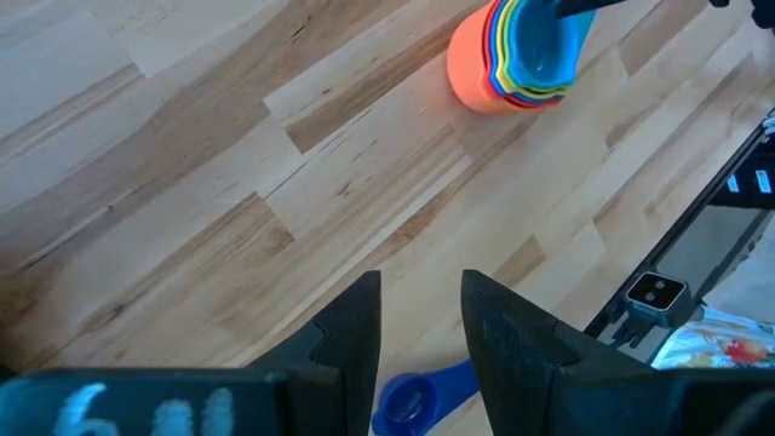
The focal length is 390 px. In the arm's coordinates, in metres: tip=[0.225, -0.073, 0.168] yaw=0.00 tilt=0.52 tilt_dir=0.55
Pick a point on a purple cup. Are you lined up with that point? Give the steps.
Purple cup: at (423, 390)
Going straight down, the gripper lands at: (290, 228)
Offset right in the picture: about 0.100 m
Offset up in the picture: about -0.136 m
Picture right, in the arm's axes = (cos(yaw), sin(yaw)) = (cos(0.00), sin(0.00)) = (1.000, 0.000)
Picture up, in the arm's axes = (-sin(yaw), cos(yaw)) = (0.000, 1.000)
Move = offset right * picture right + offset up * picture up = 0.100 * (1.000, 0.000) + (-0.136) * (0.000, 1.000) = (0.100, -0.136) m
New position = tip + move = (0.225, -0.073) + (0.100, -0.136) = (0.325, -0.209) m
Length of the move = sqrt(0.100^2 + (-0.136)^2) = 0.169 m
Lined up (within 0.02 m)? 0.169 >= 0.02, so no
